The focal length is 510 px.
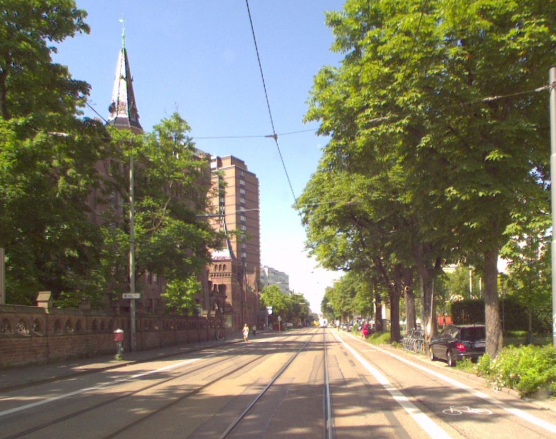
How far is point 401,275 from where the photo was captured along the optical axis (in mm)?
34770

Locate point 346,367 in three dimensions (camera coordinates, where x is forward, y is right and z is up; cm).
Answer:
(1611, 225, -477)

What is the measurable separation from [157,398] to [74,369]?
9.74 m

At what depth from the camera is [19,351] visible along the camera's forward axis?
18.6 meters

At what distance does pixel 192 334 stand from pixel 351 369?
29.1 meters

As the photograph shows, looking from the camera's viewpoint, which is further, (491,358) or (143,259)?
(143,259)

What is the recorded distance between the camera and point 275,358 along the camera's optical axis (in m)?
21.4

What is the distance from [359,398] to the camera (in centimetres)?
964

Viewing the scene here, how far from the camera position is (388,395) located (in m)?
9.89

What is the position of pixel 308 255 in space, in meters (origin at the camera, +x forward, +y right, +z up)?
(46.01, 2.83, -3.22)

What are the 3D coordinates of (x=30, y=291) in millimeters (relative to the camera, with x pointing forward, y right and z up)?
(23327, -10830, -3235)

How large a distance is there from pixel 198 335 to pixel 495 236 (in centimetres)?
3327

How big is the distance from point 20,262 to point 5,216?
2323mm

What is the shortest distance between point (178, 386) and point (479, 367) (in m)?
7.80

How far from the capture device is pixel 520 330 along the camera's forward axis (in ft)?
115

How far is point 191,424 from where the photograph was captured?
7.38 metres

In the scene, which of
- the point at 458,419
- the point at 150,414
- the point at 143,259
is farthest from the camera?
the point at 143,259

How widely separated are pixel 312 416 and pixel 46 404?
5.92m

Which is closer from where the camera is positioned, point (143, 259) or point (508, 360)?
point (508, 360)

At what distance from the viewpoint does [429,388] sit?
10739mm

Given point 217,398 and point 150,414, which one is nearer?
point 150,414

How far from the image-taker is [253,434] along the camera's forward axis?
6653 millimetres

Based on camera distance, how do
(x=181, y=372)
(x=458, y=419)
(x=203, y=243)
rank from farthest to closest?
1. (x=203, y=243)
2. (x=181, y=372)
3. (x=458, y=419)
